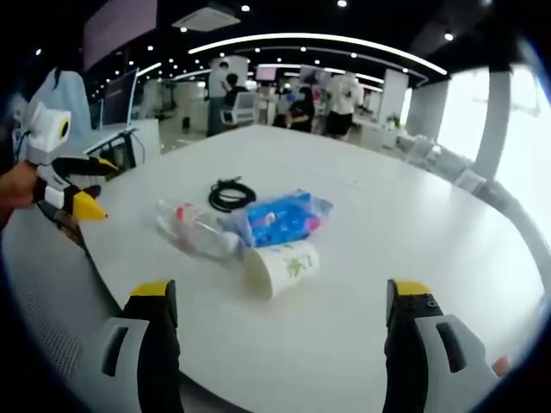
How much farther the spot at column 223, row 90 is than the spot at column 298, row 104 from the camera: 21.7 inches.
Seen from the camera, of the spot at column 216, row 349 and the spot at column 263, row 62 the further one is the spot at column 263, row 62.
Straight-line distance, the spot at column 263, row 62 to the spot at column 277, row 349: 240.9 inches.
